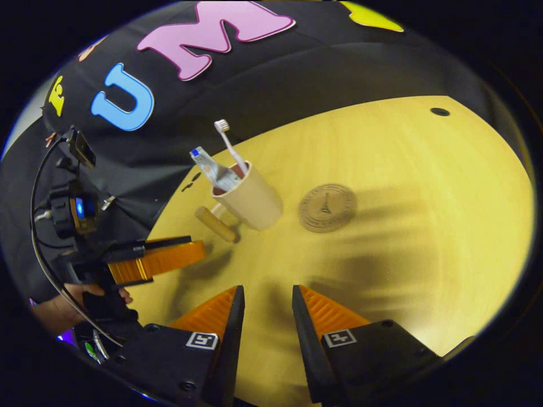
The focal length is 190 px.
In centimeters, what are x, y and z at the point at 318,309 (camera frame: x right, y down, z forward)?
(3.4, 8.2, 10.3)

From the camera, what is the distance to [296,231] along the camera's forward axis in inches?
10.25

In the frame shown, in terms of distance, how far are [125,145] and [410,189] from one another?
0.947 metres

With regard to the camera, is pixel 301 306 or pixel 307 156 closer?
pixel 301 306

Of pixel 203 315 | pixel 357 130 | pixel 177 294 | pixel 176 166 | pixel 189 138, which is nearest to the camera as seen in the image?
pixel 203 315

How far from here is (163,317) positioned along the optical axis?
26.5 cm

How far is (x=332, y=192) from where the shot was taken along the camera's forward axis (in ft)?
0.885

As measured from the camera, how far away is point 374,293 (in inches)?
5.72

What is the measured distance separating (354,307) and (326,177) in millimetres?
230

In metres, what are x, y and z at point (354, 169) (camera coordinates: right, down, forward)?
(0.139, -0.064, 0.275)

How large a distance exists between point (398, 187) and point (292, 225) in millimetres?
172

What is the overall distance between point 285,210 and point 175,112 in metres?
0.514

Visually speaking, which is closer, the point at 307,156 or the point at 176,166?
the point at 307,156

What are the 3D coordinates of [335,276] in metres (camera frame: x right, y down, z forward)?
(0.074, 0.094, 0.184)

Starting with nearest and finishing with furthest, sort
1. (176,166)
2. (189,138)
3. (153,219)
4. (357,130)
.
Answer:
(357,130) < (189,138) < (176,166) < (153,219)

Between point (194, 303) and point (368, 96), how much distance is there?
0.675 meters

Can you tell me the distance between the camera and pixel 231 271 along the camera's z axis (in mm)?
271

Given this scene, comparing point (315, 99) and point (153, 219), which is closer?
point (315, 99)

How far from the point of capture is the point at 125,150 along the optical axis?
59.6cm

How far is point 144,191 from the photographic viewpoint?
827 mm

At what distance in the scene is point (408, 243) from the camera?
0.156m

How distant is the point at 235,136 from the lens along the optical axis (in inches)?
22.93

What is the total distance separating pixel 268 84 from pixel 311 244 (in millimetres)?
448
